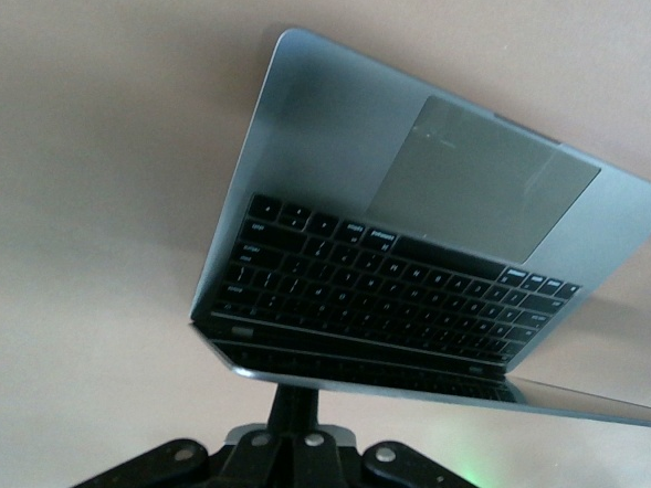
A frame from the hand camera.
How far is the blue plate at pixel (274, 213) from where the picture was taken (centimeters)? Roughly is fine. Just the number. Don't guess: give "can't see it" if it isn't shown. can't see it
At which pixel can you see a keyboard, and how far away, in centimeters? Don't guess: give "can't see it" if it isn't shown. (387, 289), 32 cm
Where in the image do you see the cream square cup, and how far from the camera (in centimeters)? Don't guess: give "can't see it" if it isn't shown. can't see it
